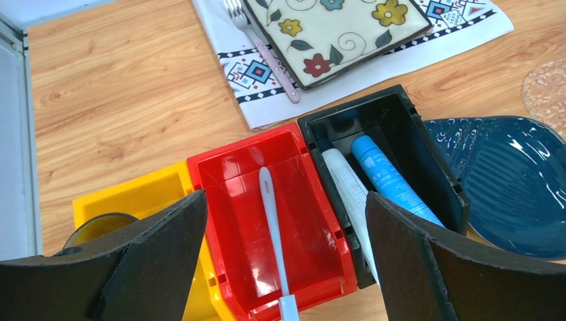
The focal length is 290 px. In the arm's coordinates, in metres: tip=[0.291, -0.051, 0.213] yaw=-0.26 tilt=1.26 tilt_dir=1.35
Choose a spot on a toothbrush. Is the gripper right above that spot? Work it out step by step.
Toothbrush: at (288, 302)
Where the gripper would land: (301, 240)
Error right in the picture: about -0.010 m
Error up in the picture: about -0.062 m
Picture right, in the arm's axes = (cos(yaw), sin(yaw)) = (cos(-0.26), sin(-0.26)) = (0.966, -0.257)
Picture up, in the arm's axes = (-sin(yaw), cos(yaw)) = (0.257, 0.966)
Move = error right * picture right + error up * picture up = -0.010 * (0.966, -0.257) + (-0.062) * (0.257, 0.966) = (-0.026, -0.057) m
New position = tip + move = (0.291, -0.051) + (-0.026, -0.057) = (0.265, -0.108) m
Length of the move = sqrt((-0.026)^2 + (-0.057)^2) = 0.063 m
Lined up (within 0.02 m)? 0.063 >= 0.02, so no
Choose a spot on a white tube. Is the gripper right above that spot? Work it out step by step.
White tube: at (352, 190)
Where the gripper would land: (301, 240)
Error right in the picture: about 0.057 m
Error up in the picture: about 0.047 m
Picture right, in the arm's axes = (cos(yaw), sin(yaw)) = (cos(-0.26), sin(-0.26)) = (0.966, -0.257)
Picture up, in the arm's axes = (-sin(yaw), cos(yaw)) = (0.257, 0.966)
Move = error right * picture right + error up * picture up = 0.057 * (0.966, -0.257) + 0.047 * (0.257, 0.966) = (0.067, 0.031) m
New position = tip + move = (0.291, -0.051) + (0.067, 0.031) = (0.358, -0.020) m
Length of the move = sqrt(0.067^2 + 0.031^2) = 0.074 m
Lined up (within 0.02 m)? 0.074 >= 0.02, so no
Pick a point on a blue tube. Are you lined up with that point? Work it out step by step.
Blue tube: at (390, 183)
Where the gripper would land: (301, 240)
Error right in the picture: about 0.097 m
Error up in the picture: about 0.055 m
Picture right, in the arm's axes = (cos(yaw), sin(yaw)) = (cos(-0.26), sin(-0.26)) = (0.966, -0.257)
Picture up, in the arm's axes = (-sin(yaw), cos(yaw)) = (0.257, 0.966)
Move = error right * picture right + error up * picture up = 0.097 * (0.966, -0.257) + 0.055 * (0.257, 0.966) = (0.108, 0.028) m
New position = tip + move = (0.291, -0.051) + (0.108, 0.028) = (0.399, -0.023) m
Length of the move = sqrt(0.108^2 + 0.028^2) = 0.112 m
Lined up (within 0.02 m)? 0.112 >= 0.02, so no
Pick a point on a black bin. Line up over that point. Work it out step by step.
Black bin: at (380, 116)
Where the gripper would land: (301, 240)
Error right in the picture: about 0.097 m
Error up in the picture: about 0.140 m
Picture right, in the arm's axes = (cos(yaw), sin(yaw)) = (cos(-0.26), sin(-0.26)) = (0.966, -0.257)
Picture up, in the arm's axes = (-sin(yaw), cos(yaw)) = (0.257, 0.966)
Move = error right * picture right + error up * picture up = 0.097 * (0.966, -0.257) + 0.140 * (0.257, 0.966) = (0.130, 0.110) m
New position = tip + move = (0.291, -0.051) + (0.130, 0.110) = (0.421, 0.059) m
Length of the move = sqrt(0.130^2 + 0.110^2) = 0.170 m
Already lined up (within 0.02 m)? 0.170 >= 0.02, so no
